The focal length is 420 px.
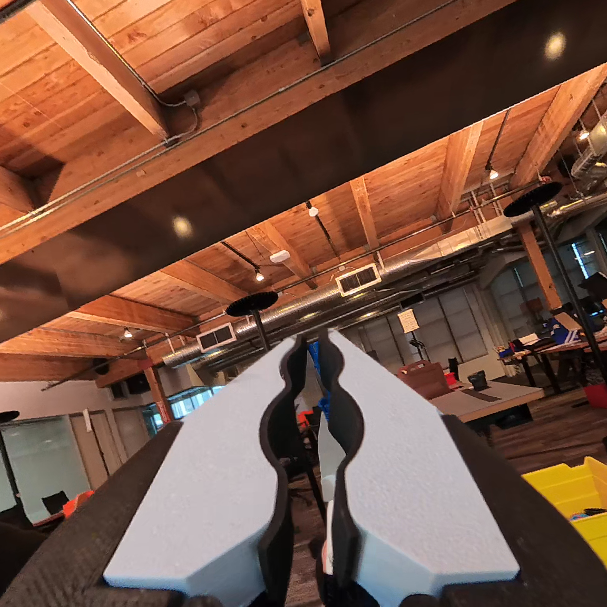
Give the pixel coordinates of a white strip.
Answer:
(327, 449)

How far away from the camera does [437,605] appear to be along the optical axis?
2.09 inches

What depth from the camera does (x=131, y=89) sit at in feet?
9.826

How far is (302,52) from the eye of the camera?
10.874ft

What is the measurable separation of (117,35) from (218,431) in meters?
3.379

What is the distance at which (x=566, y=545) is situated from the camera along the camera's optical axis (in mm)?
61

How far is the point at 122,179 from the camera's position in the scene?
140.03 inches

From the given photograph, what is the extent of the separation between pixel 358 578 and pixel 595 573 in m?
0.037

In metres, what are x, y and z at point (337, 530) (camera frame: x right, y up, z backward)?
(0.006, -0.042, -0.071)

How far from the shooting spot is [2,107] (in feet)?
10.012

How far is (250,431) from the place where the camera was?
89 mm

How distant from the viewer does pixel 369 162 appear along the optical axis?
10.306ft

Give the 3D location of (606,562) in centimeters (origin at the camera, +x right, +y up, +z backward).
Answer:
(32.7, -28.1, -40.2)
